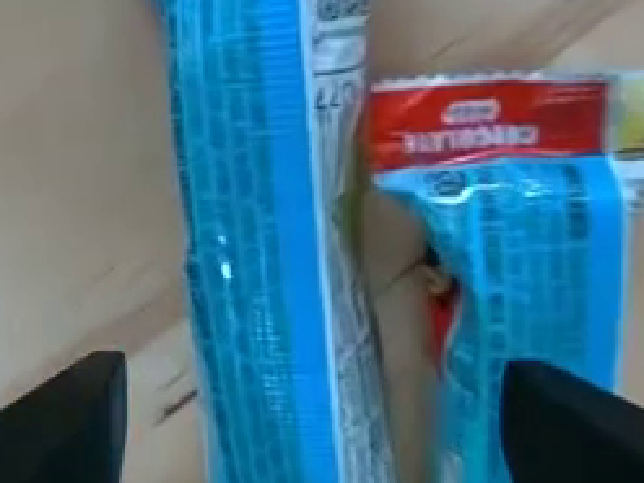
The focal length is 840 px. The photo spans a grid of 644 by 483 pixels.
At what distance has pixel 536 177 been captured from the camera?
0.12 m

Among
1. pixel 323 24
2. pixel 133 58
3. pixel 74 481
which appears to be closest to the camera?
pixel 74 481

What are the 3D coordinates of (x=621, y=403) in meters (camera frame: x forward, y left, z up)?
(0.093, -0.032, -0.018)

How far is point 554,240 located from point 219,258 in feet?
0.16

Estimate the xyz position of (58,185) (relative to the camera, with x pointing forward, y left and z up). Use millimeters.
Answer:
(136, 44, 9)

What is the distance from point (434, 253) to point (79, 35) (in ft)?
0.22

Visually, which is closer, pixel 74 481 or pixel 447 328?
pixel 74 481

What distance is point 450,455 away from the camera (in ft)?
0.47

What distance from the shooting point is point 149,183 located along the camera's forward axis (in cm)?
13.9

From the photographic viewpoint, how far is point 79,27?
0.13 metres

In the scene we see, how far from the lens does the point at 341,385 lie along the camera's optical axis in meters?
0.13

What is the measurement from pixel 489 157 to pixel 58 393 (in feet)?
0.23

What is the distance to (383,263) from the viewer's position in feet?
0.47

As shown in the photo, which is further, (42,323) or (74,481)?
(42,323)

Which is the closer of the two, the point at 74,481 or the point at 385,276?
the point at 74,481

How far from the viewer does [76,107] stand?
133mm

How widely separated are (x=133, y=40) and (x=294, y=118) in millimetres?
36

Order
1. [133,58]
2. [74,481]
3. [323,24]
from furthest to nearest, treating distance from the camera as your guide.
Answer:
[133,58] > [323,24] > [74,481]

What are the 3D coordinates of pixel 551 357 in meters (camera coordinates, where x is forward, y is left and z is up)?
(0.128, -0.034, -0.017)

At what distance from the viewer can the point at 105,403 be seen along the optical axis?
9.0 centimetres

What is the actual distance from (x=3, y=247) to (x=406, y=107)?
70 mm

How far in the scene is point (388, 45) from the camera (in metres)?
0.14
